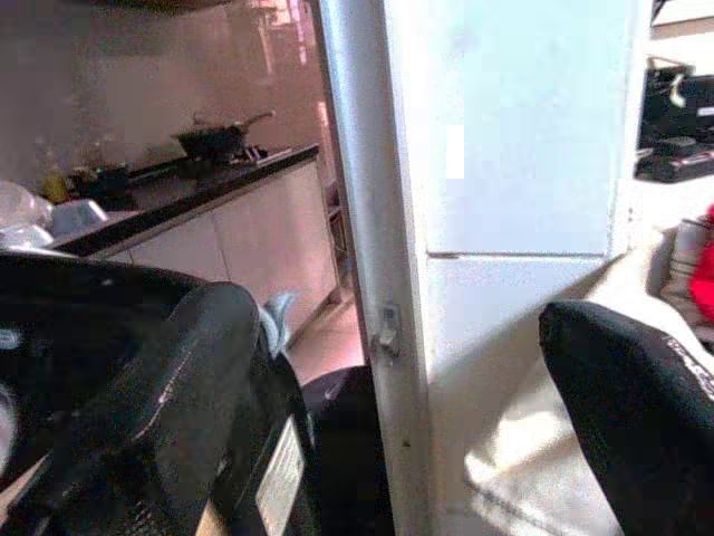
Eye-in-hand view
[request] Any idea how far pixel (x=51, y=240) is from pixel (x=630, y=112) in mm? A rough figure will do.
[reply] 983
[request] Compute the depth of pixel (x=452, y=140) in camera coordinates. Use mm. A rough figure will do.
[reply] 302
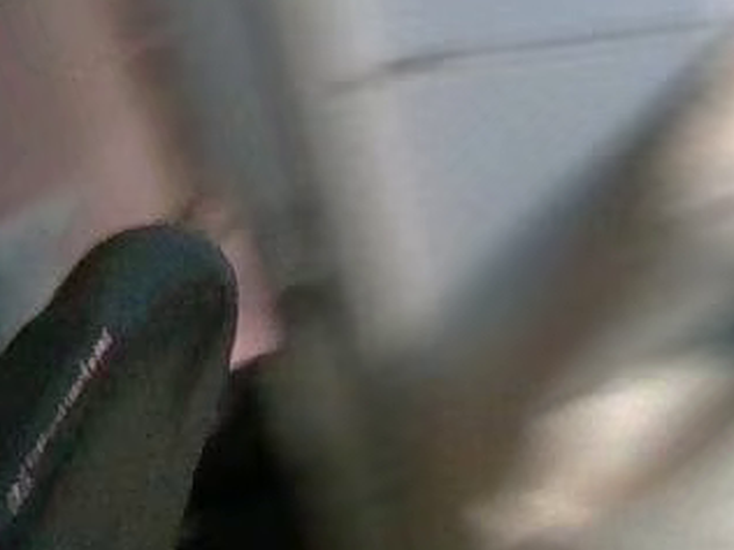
[request] Any idea how far pixel (x=372, y=124) is from pixel (x=328, y=198) in mm? A rough figure will do.
[reply] 34
[request] Compute the depth of pixel (x=328, y=198) in camera coordinates. Use mm. A rough figure will do.
[reply] 345
